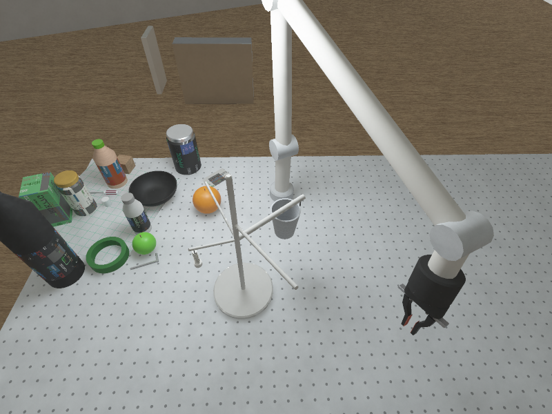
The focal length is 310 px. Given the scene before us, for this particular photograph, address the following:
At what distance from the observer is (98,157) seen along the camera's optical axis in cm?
92.0

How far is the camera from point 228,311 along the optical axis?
0.736 m

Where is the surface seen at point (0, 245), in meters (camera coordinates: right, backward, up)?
(-1.418, -1.609, -0.197)

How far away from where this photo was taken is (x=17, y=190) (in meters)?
1.862

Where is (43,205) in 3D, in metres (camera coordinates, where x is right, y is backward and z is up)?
(-0.627, -0.842, 0.003)

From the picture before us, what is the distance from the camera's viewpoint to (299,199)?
649mm

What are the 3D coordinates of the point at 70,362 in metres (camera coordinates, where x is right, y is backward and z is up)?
(-0.442, -0.670, -0.334)

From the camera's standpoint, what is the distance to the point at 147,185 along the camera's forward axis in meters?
1.004

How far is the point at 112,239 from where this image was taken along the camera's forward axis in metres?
0.852

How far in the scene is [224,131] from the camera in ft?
7.501

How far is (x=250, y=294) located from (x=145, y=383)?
0.924ft

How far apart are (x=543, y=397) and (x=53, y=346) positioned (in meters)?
1.046

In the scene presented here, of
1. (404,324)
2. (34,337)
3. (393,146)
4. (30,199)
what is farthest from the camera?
(30,199)

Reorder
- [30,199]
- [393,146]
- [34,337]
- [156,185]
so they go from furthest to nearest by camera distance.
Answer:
[156,185], [30,199], [34,337], [393,146]

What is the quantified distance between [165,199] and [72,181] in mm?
241

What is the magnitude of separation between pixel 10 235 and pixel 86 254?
0.703ft

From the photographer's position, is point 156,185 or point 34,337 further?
point 156,185

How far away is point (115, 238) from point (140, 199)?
0.157 meters

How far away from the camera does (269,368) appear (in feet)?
2.199

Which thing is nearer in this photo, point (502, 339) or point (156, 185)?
point (502, 339)

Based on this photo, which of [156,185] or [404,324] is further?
[156,185]

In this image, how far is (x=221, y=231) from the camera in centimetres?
90.6

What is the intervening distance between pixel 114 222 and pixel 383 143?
2.566 feet
